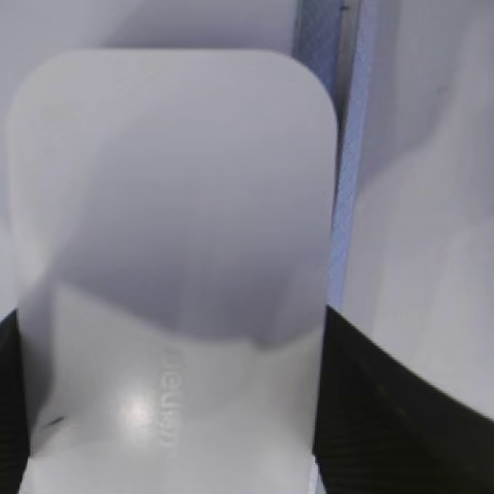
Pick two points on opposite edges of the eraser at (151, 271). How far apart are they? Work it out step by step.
Real size ≈ 6.0 cm
Opposite edges: (21, 271), (326, 271)
Size in the image = 326 − 21 = 305 px
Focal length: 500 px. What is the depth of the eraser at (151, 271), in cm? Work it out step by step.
Depth = focal length × real size / size in the image = 500 × 6.0 / 305 = 9.8 cm
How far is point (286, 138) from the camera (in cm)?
9.5
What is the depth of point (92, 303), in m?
0.100
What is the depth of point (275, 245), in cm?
9.8
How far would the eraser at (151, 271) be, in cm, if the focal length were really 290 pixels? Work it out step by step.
Depth = focal length × real size / size in the image = 290 × 6.0 / 305 = 5.7 cm
